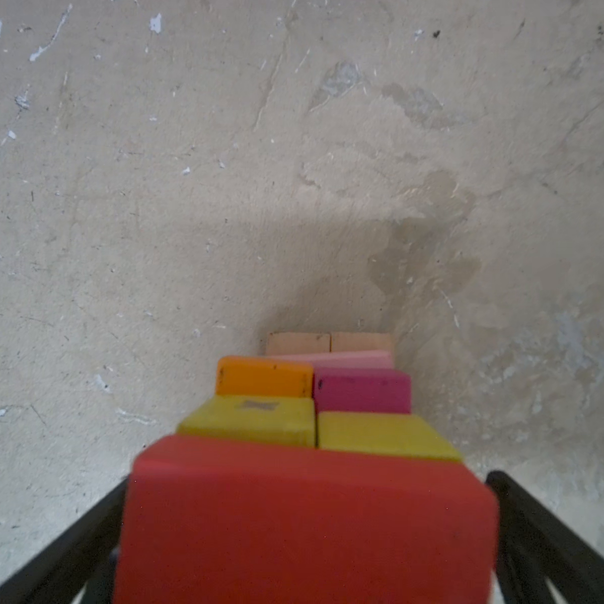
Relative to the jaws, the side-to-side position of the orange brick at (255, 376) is 0.6 inches left.
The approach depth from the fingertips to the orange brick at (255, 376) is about 0.8 inches.
